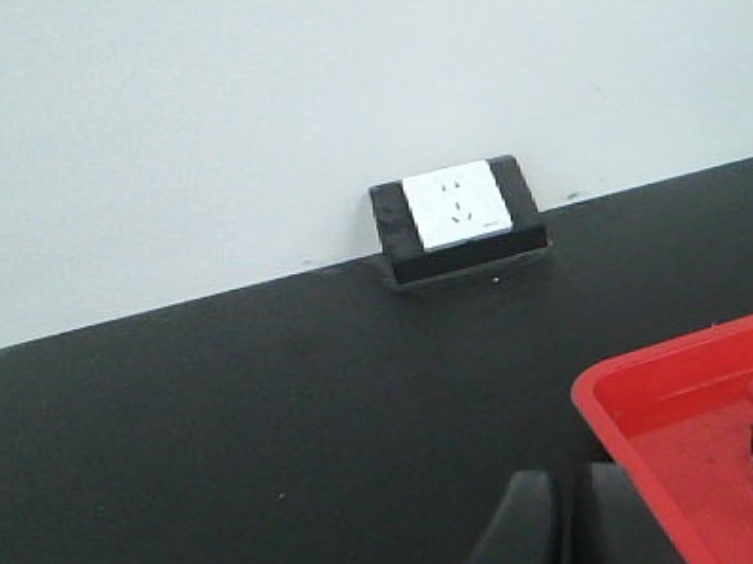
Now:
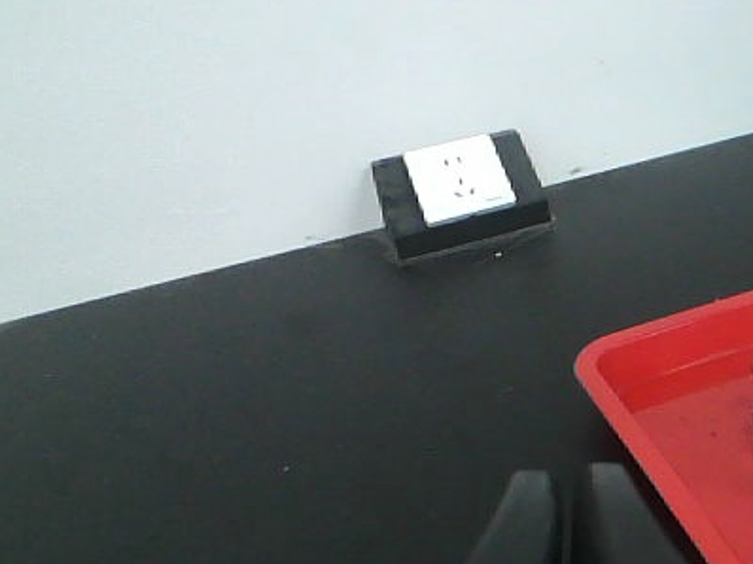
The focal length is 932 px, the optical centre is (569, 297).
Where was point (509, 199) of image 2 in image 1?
[506, 224]
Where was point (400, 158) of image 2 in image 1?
[398, 183]
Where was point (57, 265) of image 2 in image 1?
[54, 291]
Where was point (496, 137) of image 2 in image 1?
[493, 162]
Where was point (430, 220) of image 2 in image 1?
[427, 245]
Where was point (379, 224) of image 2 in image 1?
[376, 249]
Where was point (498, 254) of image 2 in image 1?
[495, 279]
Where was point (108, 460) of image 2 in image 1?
[103, 487]
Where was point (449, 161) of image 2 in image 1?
[447, 187]
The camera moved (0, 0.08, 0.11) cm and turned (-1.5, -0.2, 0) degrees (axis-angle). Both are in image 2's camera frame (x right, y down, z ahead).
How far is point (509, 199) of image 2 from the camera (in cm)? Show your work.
Match in image 1: (506, 224)
Lens distortion: small
Without the rotation = (506, 224) rotated by (1.5, 0.2, 0) degrees = (509, 199)
Shift in x = 509 - 509 = 0 px, too small to triangulate
Depth by eye ≈ 85.4 cm
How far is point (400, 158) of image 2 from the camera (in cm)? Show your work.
Match in image 1: (398, 183)
Lens distortion: small
Without the rotation = (398, 183) rotated by (1.5, 0.2, 0) degrees = (401, 158)
Shift in x = 401 - 400 = 1 px, too small to triangulate
Depth by eye ≈ 87.4 cm
